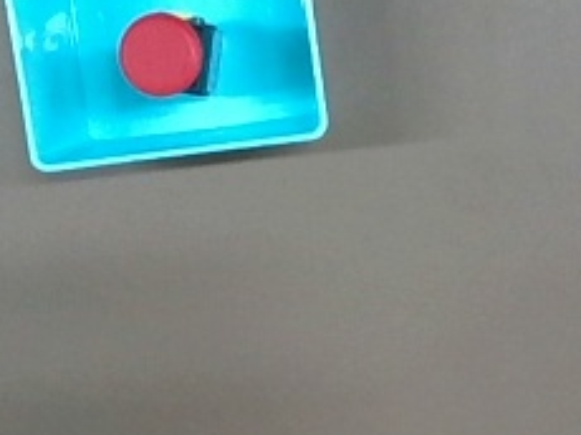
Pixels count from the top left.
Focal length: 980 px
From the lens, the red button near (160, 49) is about 0.450 m away.
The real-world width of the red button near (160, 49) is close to 0.038 m.
